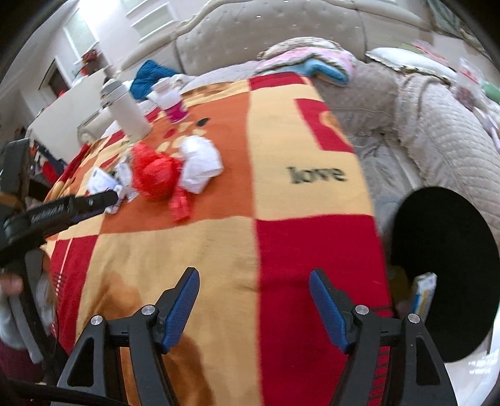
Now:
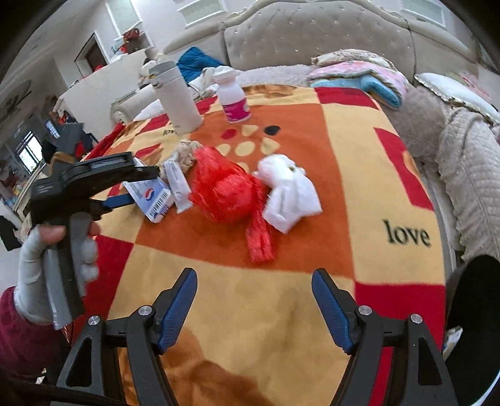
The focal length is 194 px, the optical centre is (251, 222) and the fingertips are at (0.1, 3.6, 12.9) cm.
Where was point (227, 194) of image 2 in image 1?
[150, 173]
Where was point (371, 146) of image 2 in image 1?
[288, 113]
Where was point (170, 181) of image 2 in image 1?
[121, 179]
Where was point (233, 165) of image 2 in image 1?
[161, 153]
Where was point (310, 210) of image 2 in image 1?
[211, 169]
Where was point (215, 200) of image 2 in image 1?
[144, 180]
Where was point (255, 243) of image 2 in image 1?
[174, 206]
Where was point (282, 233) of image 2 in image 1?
[195, 193]
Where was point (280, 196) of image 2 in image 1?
[188, 165]
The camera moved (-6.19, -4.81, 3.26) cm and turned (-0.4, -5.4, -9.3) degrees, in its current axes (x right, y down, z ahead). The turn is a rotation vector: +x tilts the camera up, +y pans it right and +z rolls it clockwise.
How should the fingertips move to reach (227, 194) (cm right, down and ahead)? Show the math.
Match in image 1: (150, 173)
Lens distortion: too large to triangulate
Depth ~ 16.7 cm
Right of the camera = (x - centre x) * depth / focal length = (227 - 251) * 16.7 / 194 = -2.1 cm
Down from the camera = (y - centre y) * depth / focal length = (194 - 222) * 16.7 / 194 = -2.4 cm
Offset = (right, down, depth) - fingertips = (-2.1, -2.4, 16.7) - (0.1, 3.6, 12.9) = (-2.2, -6.0, 3.8) cm
Between the fingers? no
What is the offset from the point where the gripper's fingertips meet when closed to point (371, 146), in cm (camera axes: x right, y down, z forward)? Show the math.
Match in image 1: (288, 113)
Lens distortion: too large to triangulate
Depth ~ 21.3 cm
Right of the camera ~ 16.5 cm
Down from the camera ~ -10.4 cm
Offset = (right, down, depth) - fingertips = (16.5, -10.4, 21.3) - (0.1, 3.6, 12.9) = (16.4, -14.0, 8.4) cm
Between the fingers? no
